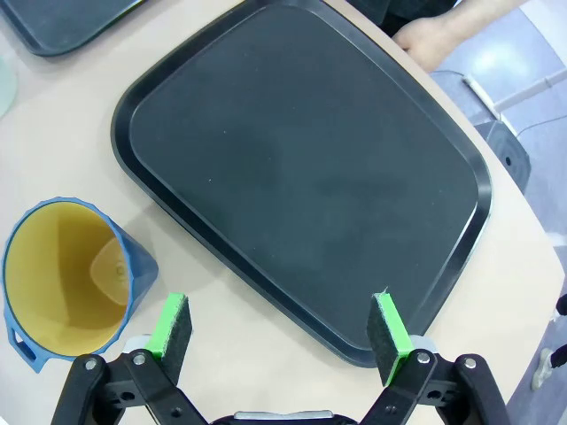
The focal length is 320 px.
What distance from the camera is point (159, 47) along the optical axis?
26.1 centimetres

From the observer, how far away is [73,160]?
234mm

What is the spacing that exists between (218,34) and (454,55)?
1.752 metres

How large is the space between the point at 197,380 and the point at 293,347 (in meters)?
0.087

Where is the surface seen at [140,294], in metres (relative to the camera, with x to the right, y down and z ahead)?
(-0.079, 0.041, 0.162)

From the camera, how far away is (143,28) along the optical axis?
25.9 centimetres

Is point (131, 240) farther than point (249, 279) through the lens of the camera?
No

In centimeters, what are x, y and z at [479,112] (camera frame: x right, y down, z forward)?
(108.3, -59.4, 147.7)

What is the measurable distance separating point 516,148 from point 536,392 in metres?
1.671

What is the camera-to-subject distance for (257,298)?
0.258 metres

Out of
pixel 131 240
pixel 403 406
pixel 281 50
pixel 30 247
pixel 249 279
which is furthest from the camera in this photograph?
pixel 281 50

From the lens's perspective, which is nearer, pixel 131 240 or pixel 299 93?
pixel 131 240

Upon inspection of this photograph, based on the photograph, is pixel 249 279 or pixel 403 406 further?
pixel 249 279

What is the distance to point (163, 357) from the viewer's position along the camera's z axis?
95 millimetres

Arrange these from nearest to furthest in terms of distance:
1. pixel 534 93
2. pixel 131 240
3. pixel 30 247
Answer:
pixel 30 247 → pixel 131 240 → pixel 534 93

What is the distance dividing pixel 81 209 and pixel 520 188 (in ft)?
4.216

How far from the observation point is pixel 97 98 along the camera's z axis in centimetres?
24.4

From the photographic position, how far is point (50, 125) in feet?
0.758

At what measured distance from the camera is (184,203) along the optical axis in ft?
0.817

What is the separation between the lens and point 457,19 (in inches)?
11.82

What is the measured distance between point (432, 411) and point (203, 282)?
0.285 metres

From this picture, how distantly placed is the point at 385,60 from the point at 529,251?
12.18 inches

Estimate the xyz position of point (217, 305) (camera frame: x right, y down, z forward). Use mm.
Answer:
(-54, 70, 250)
